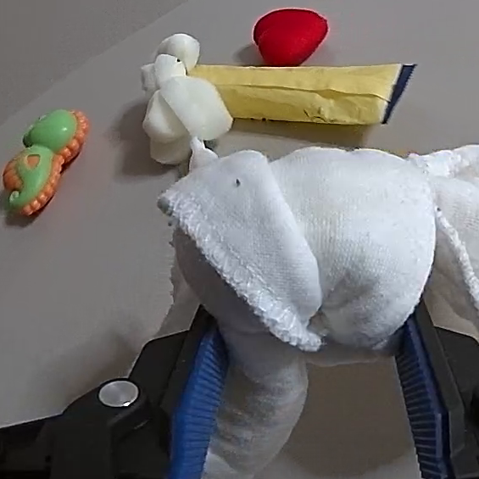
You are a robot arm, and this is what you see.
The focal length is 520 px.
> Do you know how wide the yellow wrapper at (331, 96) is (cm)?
2.9 cm
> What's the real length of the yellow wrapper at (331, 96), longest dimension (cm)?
9.6 cm
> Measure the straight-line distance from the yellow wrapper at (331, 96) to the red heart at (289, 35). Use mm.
69 mm
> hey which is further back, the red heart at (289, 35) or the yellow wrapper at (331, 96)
the red heart
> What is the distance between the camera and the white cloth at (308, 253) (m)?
0.095 m
